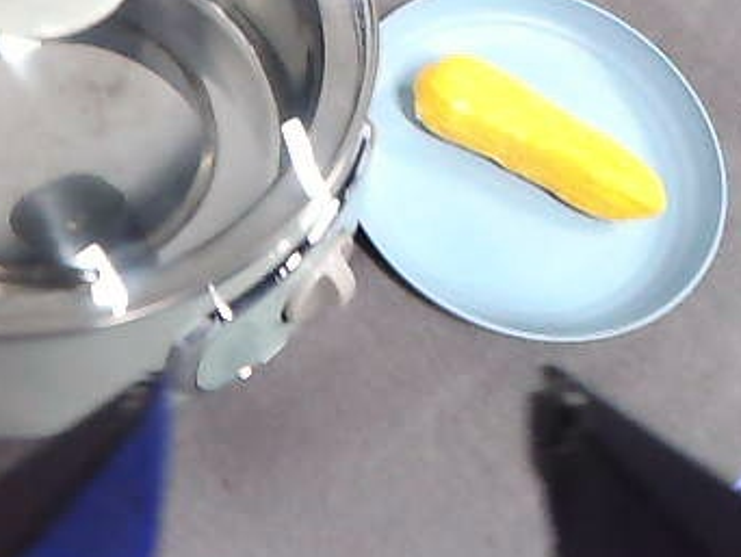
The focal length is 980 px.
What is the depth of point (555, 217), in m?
0.488
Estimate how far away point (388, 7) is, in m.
0.534
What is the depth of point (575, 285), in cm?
47.4
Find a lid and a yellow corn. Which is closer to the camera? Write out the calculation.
Lid: pixel (11, 37), depth ≈ 29.5 cm
Yellow corn: pixel (469, 102), depth ≈ 47.1 cm
Depths: 29.5 < 47.1
Closer to the camera: lid
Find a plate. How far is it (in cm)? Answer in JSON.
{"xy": [505, 256], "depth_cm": 47.5}
